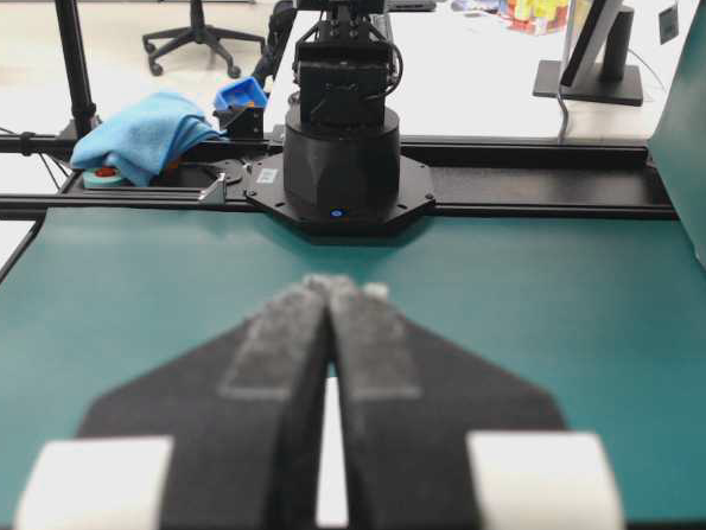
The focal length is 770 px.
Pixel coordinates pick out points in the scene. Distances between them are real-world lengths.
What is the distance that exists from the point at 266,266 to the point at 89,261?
0.549 ft

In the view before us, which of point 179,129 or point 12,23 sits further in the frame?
point 12,23

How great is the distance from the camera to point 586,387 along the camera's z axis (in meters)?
0.596

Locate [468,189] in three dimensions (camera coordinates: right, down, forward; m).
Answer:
(0.134, -0.088, 0.900)

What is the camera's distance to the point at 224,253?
749 millimetres

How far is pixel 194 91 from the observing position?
333.2 cm

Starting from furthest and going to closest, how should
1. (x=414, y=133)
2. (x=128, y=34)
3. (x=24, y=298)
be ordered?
1. (x=128, y=34)
2. (x=414, y=133)
3. (x=24, y=298)

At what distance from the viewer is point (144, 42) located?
366.3 cm

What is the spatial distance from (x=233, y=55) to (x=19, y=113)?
1.091 m

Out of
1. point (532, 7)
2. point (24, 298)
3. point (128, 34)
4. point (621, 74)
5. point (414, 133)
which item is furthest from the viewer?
point (128, 34)

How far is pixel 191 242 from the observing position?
0.765 meters

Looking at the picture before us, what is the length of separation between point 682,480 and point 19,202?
68.2cm

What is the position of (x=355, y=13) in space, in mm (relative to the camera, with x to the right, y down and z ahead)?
(2, -222, 683)

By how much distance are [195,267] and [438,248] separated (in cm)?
24.0

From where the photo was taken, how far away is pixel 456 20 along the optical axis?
1.666 meters

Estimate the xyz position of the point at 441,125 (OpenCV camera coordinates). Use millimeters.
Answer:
(128, -201, 1110)

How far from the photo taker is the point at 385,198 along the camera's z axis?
2.632ft

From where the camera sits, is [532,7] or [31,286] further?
[532,7]

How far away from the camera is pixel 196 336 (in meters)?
0.633

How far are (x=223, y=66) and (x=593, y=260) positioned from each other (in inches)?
123.55

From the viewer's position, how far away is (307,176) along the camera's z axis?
778mm

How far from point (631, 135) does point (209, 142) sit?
59.2 centimetres
